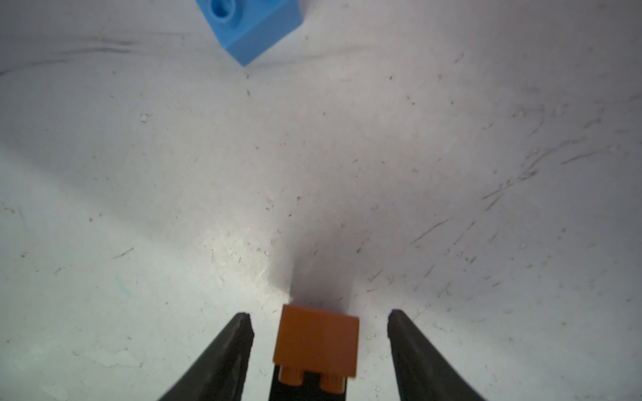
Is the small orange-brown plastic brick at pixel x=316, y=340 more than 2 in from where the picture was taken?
Yes.

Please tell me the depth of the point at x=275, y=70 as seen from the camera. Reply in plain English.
The camera is 3.9 in from the point at x=275, y=70.

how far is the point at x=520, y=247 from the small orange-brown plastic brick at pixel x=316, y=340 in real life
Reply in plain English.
4.1 in

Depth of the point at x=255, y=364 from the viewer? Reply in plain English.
About 5.0 in from the camera.

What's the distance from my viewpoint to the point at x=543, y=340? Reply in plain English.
About 4.6 in from the camera.

